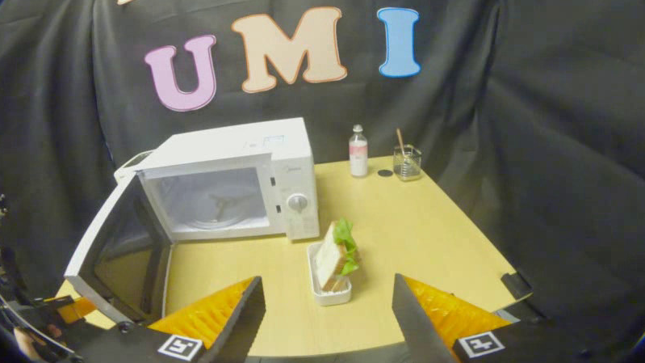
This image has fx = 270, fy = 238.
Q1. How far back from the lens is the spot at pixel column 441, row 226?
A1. about 602 millimeters

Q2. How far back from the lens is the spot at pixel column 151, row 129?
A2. about 849 millimeters

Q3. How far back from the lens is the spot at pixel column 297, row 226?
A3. about 572 millimeters

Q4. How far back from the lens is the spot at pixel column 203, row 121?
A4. about 856 millimeters

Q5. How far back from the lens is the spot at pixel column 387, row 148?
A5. about 970 millimeters

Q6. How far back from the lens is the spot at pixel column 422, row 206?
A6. about 690 millimeters

